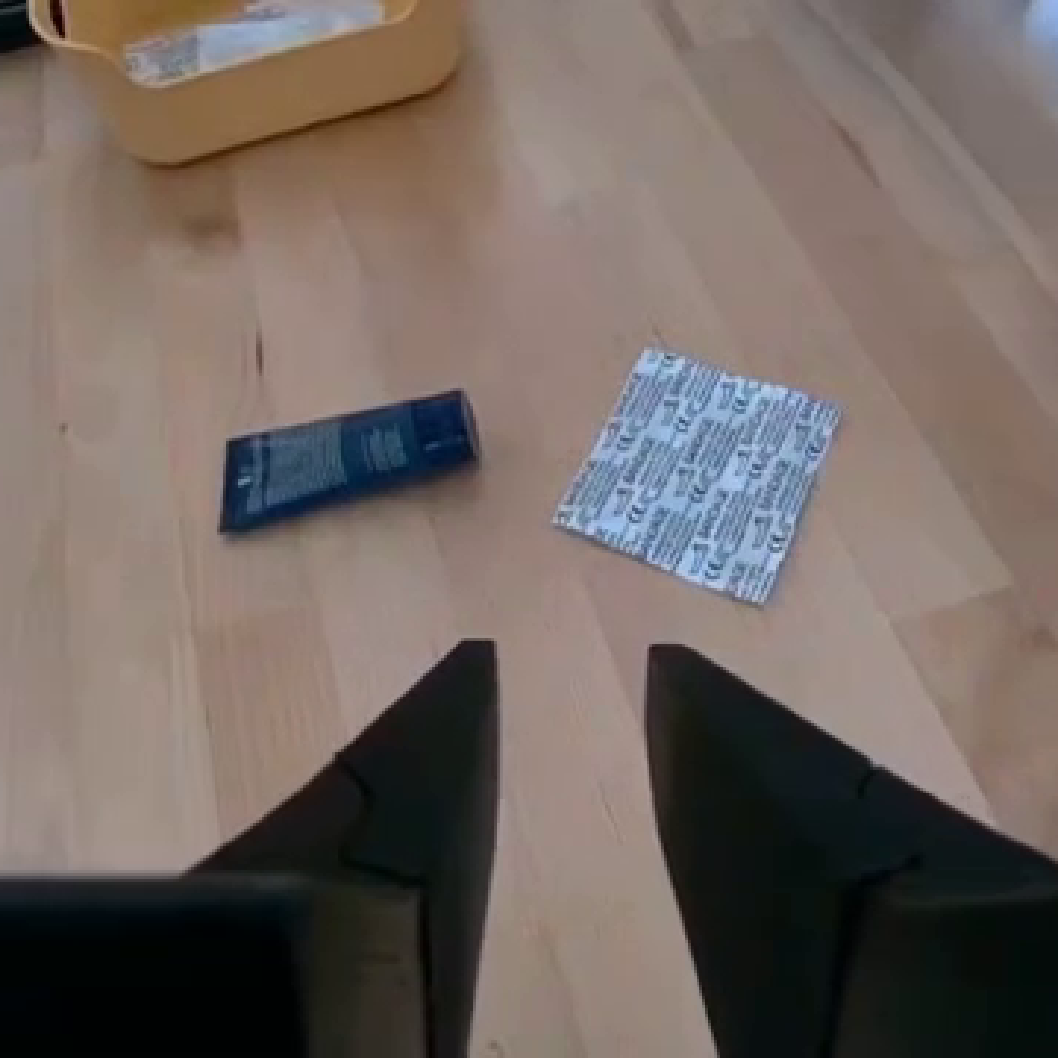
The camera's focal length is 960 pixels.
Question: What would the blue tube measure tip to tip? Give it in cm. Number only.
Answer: 10.3

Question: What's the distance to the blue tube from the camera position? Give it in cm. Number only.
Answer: 36.4

